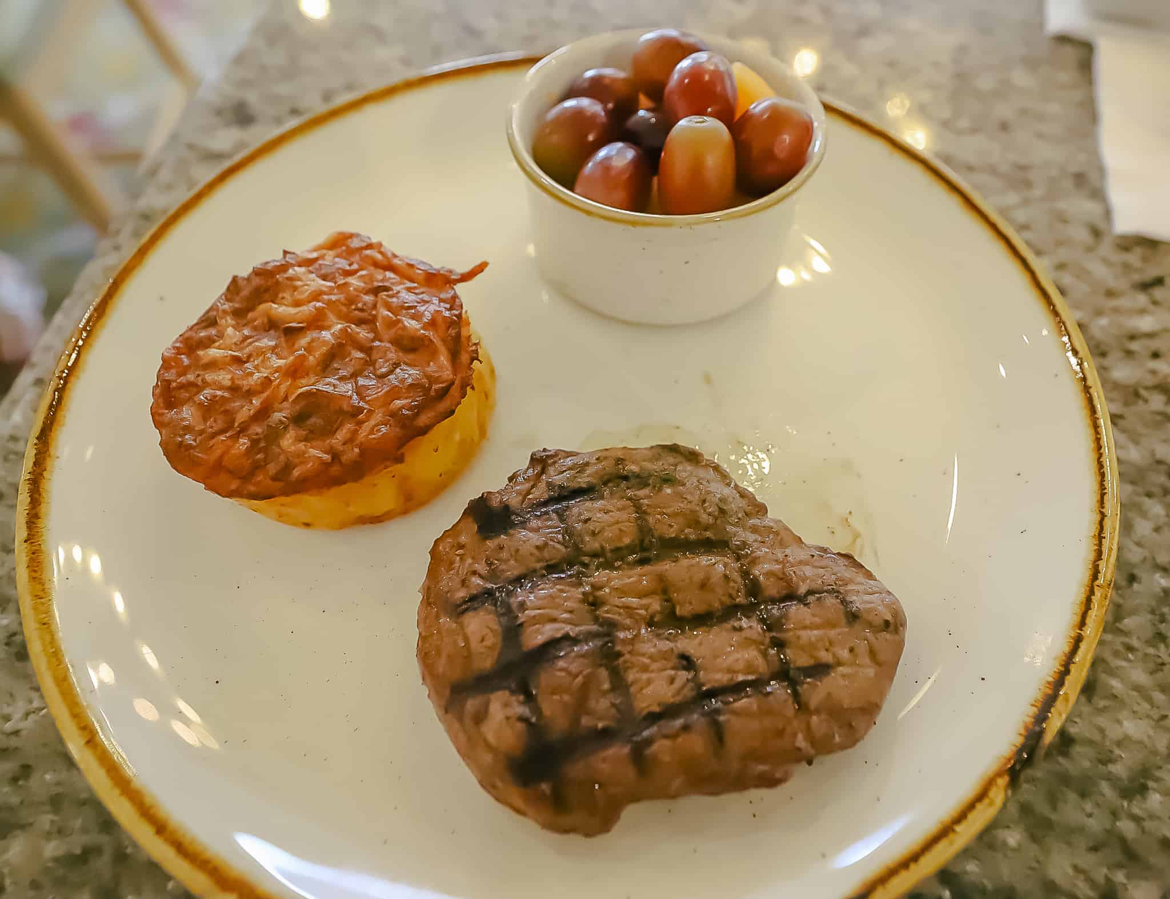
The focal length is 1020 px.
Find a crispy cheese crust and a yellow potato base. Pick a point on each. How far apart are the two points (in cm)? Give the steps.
Crispy cheese crust: at (327, 386), depth ≈ 24.5 cm
Yellow potato base: at (398, 476), depth ≈ 25.2 cm
Difference in the image plane ≈ 2.7 cm
Depth difference = 25.2 − 24.5 = 0.7 cm
Distance = √(difference in the image plane² + depth difference²) = √(2.7² + 0.7²) = 2.8 cm
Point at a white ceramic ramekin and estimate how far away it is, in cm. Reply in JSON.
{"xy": [646, 240], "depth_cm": 27.1}
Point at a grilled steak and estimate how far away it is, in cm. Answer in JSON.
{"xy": [642, 636], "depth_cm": 21.8}
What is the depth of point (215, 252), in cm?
30.4
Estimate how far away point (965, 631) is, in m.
0.242
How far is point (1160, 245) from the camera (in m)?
0.333
